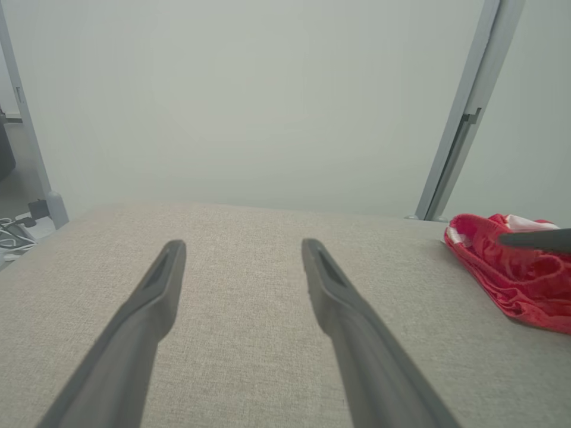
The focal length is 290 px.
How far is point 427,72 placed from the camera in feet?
2.089

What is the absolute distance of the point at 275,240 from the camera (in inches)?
14.22

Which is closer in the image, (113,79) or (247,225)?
(247,225)

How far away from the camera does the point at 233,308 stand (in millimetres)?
252

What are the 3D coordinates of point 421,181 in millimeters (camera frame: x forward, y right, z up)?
(742, 322, 78)

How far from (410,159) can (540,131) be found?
10.86 inches

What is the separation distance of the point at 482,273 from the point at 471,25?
532 mm

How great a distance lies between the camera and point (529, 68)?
63.9 centimetres

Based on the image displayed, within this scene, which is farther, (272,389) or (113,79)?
(113,79)

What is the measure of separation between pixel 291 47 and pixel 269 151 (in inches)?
8.40

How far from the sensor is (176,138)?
2.182 feet

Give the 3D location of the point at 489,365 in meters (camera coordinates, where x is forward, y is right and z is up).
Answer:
(0.231, 0.155, -0.116)

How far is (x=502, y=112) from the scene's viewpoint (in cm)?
67.9

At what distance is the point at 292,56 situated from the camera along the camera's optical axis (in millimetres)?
608

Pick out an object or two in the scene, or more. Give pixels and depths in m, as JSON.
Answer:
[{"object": "plain pale wall", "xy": [237, 101], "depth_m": 0.639}]

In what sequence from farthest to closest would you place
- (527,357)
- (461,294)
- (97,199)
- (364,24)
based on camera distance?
1. (97,199)
2. (364,24)
3. (461,294)
4. (527,357)

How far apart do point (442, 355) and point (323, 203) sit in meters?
0.539

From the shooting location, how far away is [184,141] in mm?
669
